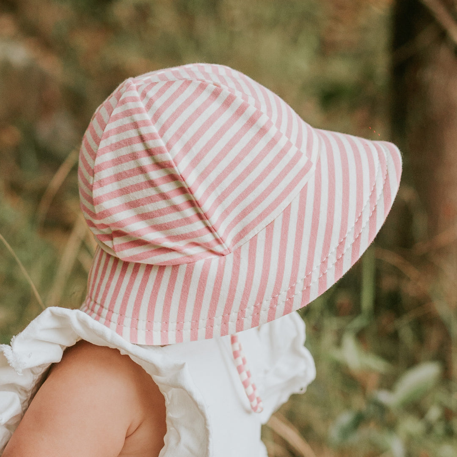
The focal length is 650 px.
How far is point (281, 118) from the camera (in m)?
0.519
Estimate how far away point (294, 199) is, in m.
0.505
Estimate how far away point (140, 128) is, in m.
0.479
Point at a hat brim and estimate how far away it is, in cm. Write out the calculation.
Location: (260, 259)
Endpoints: (116, 330), (399, 179)
Size in the image = sqrt((399 - 116)**2 + (330 - 179)**2) = 321 px
True size ~ 24.7 cm
Distance = focal length * true size / size in the image = 650 * 24.7 / 321 = 50.0 cm
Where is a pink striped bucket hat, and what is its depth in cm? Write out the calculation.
Location: (220, 205)
Endpoints: (87, 221), (398, 182)
Size in the image = sqrt((398 - 87)**2 + (221 - 182)**2) = 313 px
True size ~ 23.8 cm
Distance = focal length * true size / size in the image = 650 * 23.8 / 313 = 49.4 cm
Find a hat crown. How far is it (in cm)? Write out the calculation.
Location: (190, 164)
Endpoints: (81, 201), (307, 126)
Size in the image = sqrt((307 - 81)**2 + (201 - 126)**2) = 238 px
True size ~ 18.0 cm
Distance = focal length * true size / size in the image = 650 * 18.0 / 238 = 49.2 cm
